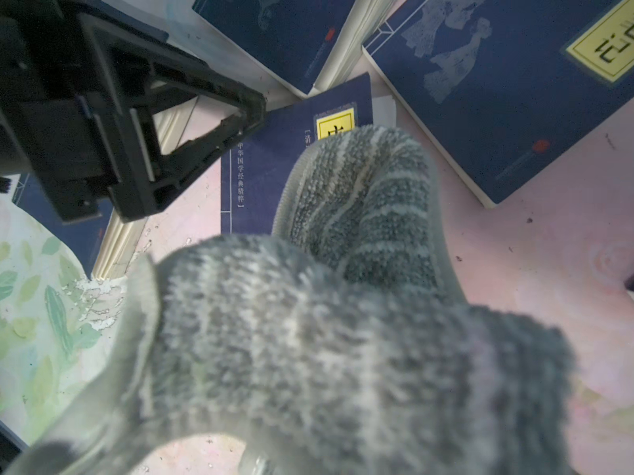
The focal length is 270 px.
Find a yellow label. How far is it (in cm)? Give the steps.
Pixel: (337, 122)
Endpoints: (317, 129), (354, 118)
Size in the image = sqrt((354 - 317)**2 + (129 - 118)**2) = 39 px
Physical size ~ 2.7 cm
Depth = focal length * physical size / size in the image = 270 * 2.7 / 39 = 18.7 cm
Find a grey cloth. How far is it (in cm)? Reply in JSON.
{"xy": [342, 381], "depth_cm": 5.5}
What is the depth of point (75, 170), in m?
0.11
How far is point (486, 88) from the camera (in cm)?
16.7
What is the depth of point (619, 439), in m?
0.17
